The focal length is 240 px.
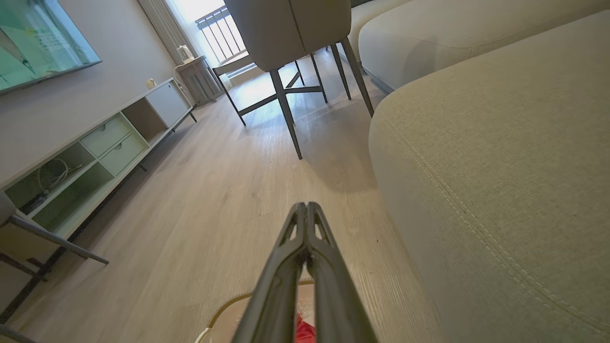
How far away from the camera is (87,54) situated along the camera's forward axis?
6.386 feet

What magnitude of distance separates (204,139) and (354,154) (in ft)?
5.085

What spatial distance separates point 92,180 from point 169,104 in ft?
3.499

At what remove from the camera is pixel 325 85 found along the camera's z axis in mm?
1893

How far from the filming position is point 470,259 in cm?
23.3

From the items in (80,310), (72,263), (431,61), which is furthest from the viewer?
(72,263)

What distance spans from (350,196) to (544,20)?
0.665 m

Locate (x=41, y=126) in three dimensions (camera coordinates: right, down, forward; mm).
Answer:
(-1759, -295, 1486)

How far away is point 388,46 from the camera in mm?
995

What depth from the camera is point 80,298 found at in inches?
38.22

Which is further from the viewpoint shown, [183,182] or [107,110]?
[107,110]

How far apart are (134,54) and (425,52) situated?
314.1cm

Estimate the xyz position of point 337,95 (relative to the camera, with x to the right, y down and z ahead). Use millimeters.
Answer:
(228, -507, 1596)

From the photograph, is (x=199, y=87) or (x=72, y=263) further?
(x=199, y=87)

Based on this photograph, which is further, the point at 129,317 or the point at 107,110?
the point at 107,110

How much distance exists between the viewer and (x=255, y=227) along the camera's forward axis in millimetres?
878

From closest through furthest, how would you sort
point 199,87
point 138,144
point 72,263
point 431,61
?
1. point 431,61
2. point 72,263
3. point 138,144
4. point 199,87

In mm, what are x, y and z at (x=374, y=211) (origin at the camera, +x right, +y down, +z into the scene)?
(214, 125, 711)

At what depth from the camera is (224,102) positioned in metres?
3.015

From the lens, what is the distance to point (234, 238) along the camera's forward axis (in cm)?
87.8

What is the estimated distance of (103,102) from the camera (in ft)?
6.626

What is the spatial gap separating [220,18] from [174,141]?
6.837 feet

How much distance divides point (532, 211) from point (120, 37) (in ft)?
11.572
